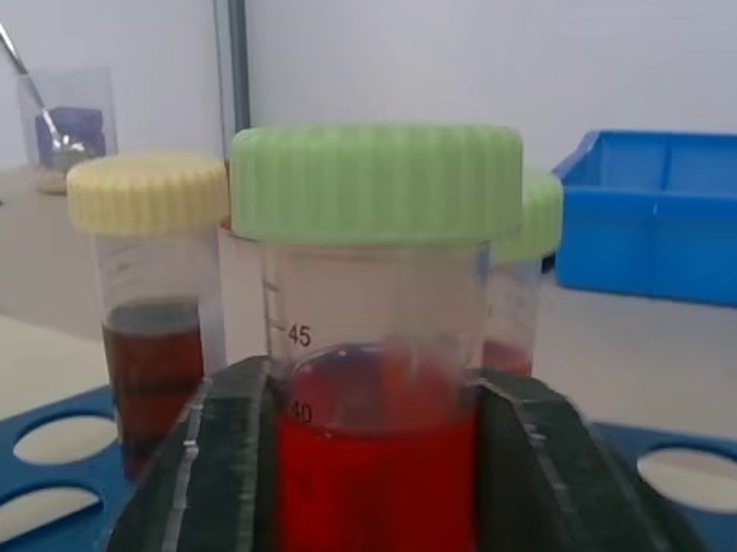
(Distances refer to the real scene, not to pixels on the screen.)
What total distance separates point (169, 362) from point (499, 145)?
0.106 metres

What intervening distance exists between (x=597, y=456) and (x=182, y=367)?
0.109 meters

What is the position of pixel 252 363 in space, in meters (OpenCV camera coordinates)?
(-0.015, 0.011, 0.090)

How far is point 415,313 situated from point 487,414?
0.059 feet

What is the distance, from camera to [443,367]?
8.1 centimetres

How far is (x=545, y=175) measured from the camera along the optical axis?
146mm

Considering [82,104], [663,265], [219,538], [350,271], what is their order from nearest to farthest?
[219,538]
[350,271]
[663,265]
[82,104]

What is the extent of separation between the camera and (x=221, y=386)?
0.275 ft

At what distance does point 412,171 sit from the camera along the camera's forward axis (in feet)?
0.238

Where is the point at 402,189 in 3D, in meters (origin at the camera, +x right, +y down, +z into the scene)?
(0.003, -0.008, 0.073)

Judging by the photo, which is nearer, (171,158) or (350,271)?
(350,271)

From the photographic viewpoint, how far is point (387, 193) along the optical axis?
73mm

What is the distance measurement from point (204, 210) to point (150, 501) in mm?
96

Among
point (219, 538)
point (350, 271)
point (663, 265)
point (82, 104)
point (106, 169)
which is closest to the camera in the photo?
point (219, 538)

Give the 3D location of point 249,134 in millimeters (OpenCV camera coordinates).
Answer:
(-13, -15, 78)

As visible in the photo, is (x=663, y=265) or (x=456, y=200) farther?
(x=663, y=265)

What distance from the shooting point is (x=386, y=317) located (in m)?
0.078

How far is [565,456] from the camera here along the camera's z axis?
7.2cm

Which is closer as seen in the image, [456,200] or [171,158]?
[456,200]

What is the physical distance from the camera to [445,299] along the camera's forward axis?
7.9 cm

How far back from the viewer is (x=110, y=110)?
70.3cm
